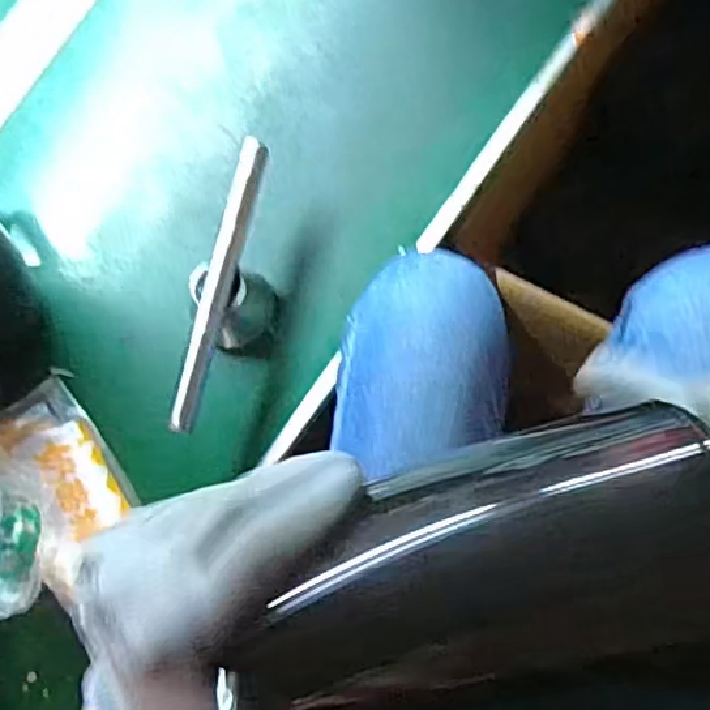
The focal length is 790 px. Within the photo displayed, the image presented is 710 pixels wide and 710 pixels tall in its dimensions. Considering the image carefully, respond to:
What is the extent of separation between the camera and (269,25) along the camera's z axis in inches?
25.69

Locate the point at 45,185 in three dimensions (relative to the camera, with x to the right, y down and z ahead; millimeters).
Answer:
(-239, -128, 632)

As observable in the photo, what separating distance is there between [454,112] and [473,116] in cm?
1.5

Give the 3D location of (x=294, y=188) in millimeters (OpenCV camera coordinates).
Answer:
(-46, -125, 623)

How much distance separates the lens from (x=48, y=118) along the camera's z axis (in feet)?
2.108

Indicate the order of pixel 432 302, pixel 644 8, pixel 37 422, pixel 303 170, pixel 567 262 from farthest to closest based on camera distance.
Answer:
pixel 567 262 → pixel 644 8 → pixel 303 170 → pixel 37 422 → pixel 432 302

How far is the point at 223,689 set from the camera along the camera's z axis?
0.839 feet

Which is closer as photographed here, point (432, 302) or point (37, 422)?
point (432, 302)

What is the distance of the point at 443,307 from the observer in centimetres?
48.5

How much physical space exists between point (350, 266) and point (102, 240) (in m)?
0.192

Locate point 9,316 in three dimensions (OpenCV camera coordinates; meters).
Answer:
(-0.244, -0.025, 0.567)

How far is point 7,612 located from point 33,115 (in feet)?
1.254

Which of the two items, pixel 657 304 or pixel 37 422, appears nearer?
pixel 657 304

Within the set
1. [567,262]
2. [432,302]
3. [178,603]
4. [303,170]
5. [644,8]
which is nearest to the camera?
[178,603]

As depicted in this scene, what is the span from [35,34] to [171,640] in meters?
0.560

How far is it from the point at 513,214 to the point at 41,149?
60.6 cm

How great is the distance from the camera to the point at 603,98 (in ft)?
3.237

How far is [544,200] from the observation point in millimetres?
1040

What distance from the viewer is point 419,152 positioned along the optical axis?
2.072ft

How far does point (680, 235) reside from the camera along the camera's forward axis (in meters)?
1.016

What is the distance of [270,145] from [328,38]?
0.320 feet

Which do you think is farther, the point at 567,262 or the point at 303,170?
the point at 567,262

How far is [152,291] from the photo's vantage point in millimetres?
613
